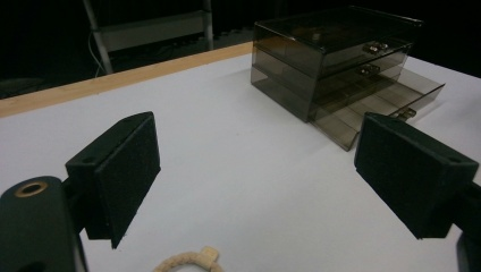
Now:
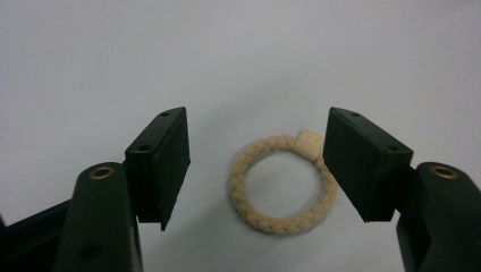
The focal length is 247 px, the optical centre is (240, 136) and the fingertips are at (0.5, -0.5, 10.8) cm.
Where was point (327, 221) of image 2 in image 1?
out of view
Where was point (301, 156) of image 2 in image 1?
[200, 267]
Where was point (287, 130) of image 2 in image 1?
[192, 248]
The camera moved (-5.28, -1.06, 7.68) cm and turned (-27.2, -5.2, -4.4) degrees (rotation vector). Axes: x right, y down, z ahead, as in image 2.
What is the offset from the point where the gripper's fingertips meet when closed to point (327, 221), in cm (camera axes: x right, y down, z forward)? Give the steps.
In image 1: out of view, so can't triangulate
Depth ≈ 13.5 cm
Right of the camera = (x - centre x) · depth / focal length = (327 - 240) · 13.5 / 247 = 4.8 cm
Down from the camera = (y - centre y) · depth / focal length = (221 - 136) · 13.5 / 247 = 4.6 cm
Offset = (right, down, depth) - fingertips = (4.8, 4.6, 13.5) - (0.5, -0.5, 10.8) = (4.3, 5.1, 2.7) cm
Between the fingers? no
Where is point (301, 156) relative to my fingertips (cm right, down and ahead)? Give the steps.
In image 1: (200, 267)
Lens distortion: small
With the camera's turn undone = (200, 267) rotated by (27.2, 5.2, 4.4) degrees = (222, 136)
Shift in x = 222 - 301 = -79 px
Pixels from centre = 222 - 240 = -18 px
Depth = (focal length · move right - pixels from centre · move ahead) / shift = (247 · (-5.28) - (-18) · 7.68) / (-79) = (-1304.16 - (-138.24)) / (-79) = -1165.92 / (-79) = 14.8 cm
Right of the camera = (x - centre x) · depth / focal length = (301 - 240) · 14.8 / 247 = 3.7 cm
Down from the camera = (y - centre y) · depth / focal length = (156 - 136) · 14.8 / 247 = 1.2 cm
Offset = (right, down, depth) - fingertips = (3.7, 1.2, 14.8) - (0.5, -0.5, 10.8) = (3.2, 1.7, 4.0) cm
Between the fingers? no
